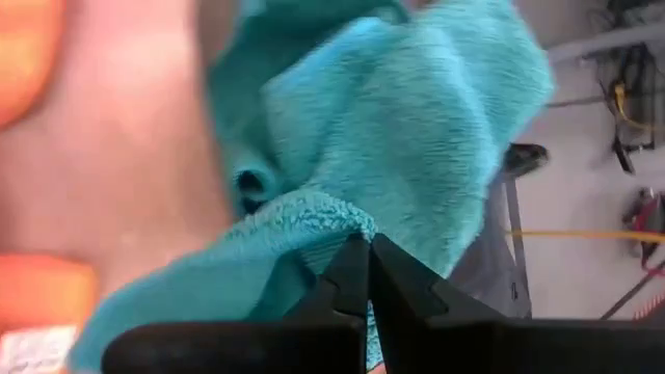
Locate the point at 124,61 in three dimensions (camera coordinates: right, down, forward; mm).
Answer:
(-103, -63, 164)

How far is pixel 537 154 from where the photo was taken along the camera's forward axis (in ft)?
0.855

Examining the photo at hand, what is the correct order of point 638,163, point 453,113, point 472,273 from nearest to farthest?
point 453,113 → point 472,273 → point 638,163

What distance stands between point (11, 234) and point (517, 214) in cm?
194.6

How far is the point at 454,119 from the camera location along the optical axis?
12.3 cm

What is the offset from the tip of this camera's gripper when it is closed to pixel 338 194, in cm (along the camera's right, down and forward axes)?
(-0.9, -1.6, 2.3)

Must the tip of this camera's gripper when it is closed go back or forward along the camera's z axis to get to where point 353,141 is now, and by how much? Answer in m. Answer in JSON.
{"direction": "forward", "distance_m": 0.025}

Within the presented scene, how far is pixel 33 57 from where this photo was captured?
0.148 m

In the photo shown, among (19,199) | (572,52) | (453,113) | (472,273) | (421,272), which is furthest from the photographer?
(572,52)

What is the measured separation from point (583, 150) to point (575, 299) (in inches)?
38.07

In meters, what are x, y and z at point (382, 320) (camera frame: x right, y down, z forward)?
(0.012, 0.032, 0.081)

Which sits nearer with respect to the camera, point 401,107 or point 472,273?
point 401,107

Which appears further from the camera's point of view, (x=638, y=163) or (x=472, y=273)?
(x=638, y=163)

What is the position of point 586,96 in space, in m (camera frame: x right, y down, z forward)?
(1.429, -0.528, 1.893)

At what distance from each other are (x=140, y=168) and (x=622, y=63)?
2571 millimetres

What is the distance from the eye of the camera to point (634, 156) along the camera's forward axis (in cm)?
217.9

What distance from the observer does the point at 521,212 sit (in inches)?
69.43

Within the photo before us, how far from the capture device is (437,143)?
0.410 ft

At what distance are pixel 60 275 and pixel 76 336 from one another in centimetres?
3.2

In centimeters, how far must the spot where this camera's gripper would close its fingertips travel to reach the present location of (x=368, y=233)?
0.5

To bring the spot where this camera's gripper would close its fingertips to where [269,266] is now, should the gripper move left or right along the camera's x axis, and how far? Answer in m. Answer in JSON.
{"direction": "left", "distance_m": 0.033}

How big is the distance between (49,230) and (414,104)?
176 mm

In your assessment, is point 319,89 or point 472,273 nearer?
point 319,89

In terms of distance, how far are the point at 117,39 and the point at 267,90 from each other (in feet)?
0.275

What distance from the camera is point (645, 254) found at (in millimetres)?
2335

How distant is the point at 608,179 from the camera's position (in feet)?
6.994

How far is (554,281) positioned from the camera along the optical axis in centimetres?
200.6
